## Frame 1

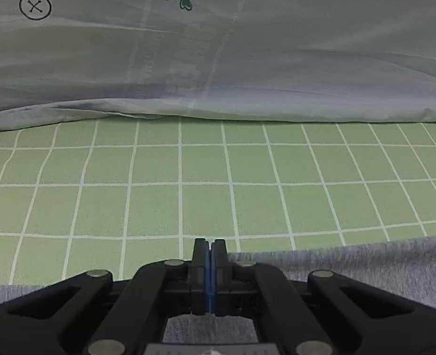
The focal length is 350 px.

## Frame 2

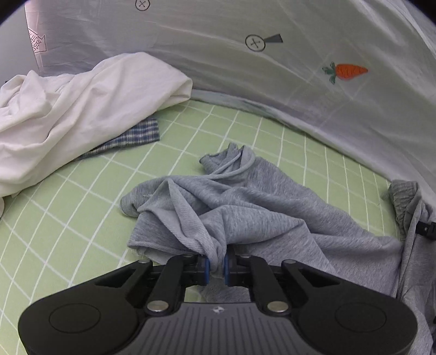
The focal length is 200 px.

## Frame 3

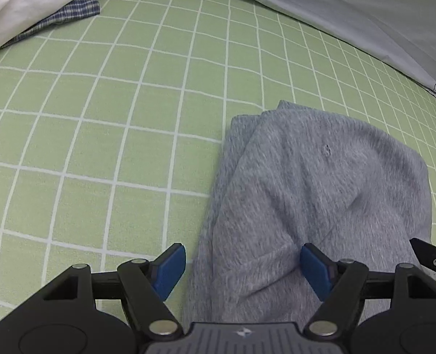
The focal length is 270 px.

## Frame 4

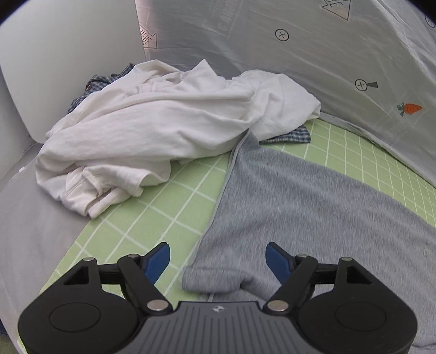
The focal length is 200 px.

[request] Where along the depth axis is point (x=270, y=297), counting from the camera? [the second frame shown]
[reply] 6.6 centimeters
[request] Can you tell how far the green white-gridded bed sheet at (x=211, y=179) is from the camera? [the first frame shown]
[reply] 27.3 centimeters
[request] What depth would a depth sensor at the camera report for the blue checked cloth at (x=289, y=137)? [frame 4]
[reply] 31.5 centimeters
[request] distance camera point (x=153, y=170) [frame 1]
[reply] 27.5 centimeters
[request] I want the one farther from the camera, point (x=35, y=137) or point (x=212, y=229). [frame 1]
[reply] point (x=35, y=137)
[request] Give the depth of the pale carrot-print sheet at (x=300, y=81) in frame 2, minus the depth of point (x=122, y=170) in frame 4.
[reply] 3.7 centimeters
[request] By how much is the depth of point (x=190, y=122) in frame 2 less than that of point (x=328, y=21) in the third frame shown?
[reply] 10.5 centimeters
